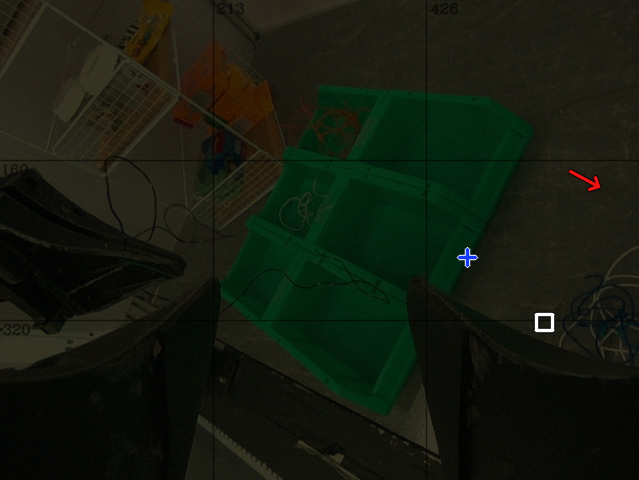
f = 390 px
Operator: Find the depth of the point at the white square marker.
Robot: 39.1 centimeters.
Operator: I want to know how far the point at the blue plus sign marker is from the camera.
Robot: 43.3 centimeters.
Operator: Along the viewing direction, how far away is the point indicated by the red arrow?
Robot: 40.3 centimeters.
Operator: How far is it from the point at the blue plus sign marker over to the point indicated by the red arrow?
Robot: 15.0 centimeters.
